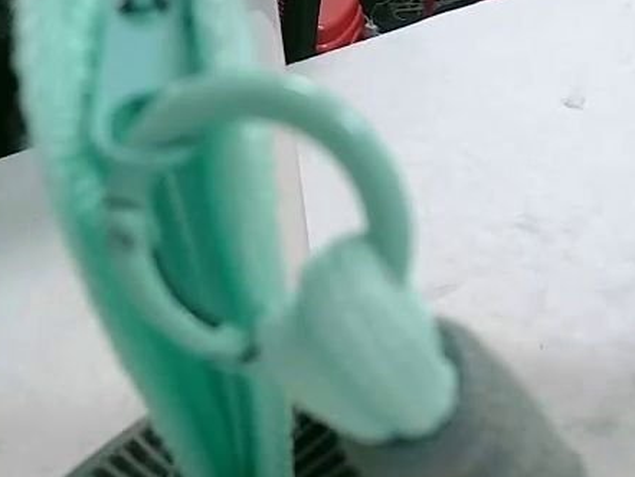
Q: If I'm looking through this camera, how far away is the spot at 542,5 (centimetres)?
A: 54.5 centimetres
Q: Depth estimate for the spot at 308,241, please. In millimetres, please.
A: 348 millimetres
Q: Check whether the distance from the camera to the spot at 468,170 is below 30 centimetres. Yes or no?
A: no
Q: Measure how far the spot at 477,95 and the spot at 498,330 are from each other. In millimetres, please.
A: 207 millimetres
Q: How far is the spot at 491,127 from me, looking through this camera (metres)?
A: 0.417 metres
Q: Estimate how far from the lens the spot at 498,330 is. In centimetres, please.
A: 29.2 centimetres
